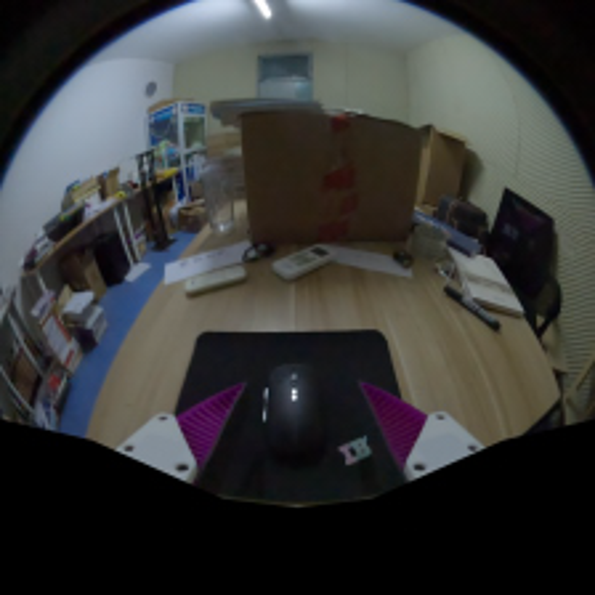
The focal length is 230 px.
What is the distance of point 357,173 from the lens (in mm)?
431

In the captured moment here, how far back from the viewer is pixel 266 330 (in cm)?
32.3

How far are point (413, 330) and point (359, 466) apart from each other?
0.214 metres

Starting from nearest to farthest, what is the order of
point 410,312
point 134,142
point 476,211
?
point 410,312 < point 476,211 < point 134,142

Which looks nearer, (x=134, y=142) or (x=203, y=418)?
(x=203, y=418)

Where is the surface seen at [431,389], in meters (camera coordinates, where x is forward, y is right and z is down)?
(0.236, 0.165, 0.114)

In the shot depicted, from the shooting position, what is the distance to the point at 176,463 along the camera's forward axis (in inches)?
2.37

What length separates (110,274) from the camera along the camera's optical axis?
1.615 metres

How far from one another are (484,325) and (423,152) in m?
2.074

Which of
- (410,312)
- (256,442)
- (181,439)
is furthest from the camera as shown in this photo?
(410,312)

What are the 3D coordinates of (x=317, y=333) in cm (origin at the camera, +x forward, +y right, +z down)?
(30.7, 2.6, 4.9)

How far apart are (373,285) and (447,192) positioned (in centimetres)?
197.2

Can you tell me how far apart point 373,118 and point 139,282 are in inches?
81.31

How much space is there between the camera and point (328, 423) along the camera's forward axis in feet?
0.692

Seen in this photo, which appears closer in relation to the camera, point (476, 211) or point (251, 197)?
point (251, 197)

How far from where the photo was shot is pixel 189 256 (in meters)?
0.509

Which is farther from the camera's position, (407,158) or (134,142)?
(134,142)

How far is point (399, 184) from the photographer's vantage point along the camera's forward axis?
451 mm

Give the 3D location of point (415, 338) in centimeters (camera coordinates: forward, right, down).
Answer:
(30.4, 17.1, 6.1)

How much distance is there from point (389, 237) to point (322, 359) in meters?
0.401

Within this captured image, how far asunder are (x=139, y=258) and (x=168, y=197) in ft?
3.203

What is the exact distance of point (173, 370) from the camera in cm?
26.3

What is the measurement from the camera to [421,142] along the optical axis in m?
0.386
